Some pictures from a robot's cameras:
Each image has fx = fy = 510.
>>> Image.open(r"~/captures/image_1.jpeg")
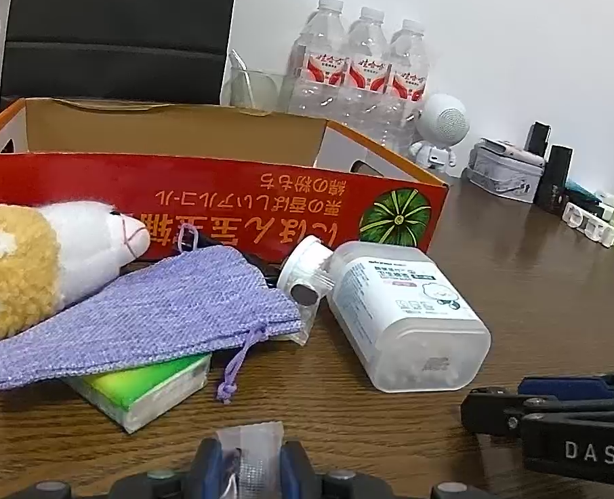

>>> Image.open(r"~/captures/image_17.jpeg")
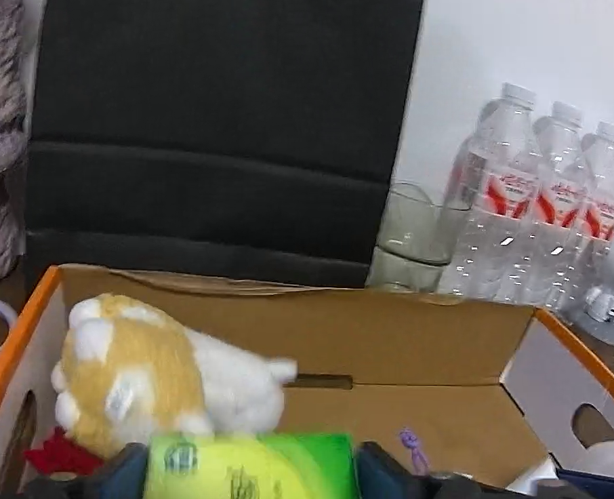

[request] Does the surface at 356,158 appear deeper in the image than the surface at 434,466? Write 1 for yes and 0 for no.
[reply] 1
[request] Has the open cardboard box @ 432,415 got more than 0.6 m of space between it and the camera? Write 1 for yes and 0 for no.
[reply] 0
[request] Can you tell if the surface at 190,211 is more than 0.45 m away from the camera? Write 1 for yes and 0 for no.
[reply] 0
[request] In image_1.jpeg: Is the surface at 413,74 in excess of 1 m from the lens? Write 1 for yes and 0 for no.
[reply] 0
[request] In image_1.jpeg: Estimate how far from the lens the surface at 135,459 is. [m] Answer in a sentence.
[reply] Relative to the camera, the surface at 135,459 sits at a depth of 0.167 m.
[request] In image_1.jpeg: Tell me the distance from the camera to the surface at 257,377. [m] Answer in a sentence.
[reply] The surface at 257,377 has a depth from the camera of 0.228 m.
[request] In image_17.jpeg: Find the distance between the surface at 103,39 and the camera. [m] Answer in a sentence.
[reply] The distance from the camera to the surface at 103,39 is 0.292 m.
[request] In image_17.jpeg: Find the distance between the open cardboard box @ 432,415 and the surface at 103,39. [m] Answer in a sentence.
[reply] The real-world distance between the open cardboard box @ 432,415 and the surface at 103,39 is approximately 0.325 m.
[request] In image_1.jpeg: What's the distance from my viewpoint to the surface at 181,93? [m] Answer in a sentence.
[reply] The range from the camera to the surface at 181,93 is 0.544 m.
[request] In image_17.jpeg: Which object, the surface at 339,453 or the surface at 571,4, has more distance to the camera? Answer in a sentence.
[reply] Of the surface at 339,453 and the surface at 571,4, the one sitting further away is the surface at 571,4.
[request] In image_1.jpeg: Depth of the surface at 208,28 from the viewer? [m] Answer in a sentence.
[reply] From the lens, the surface at 208,28 is about 0.521 m away.
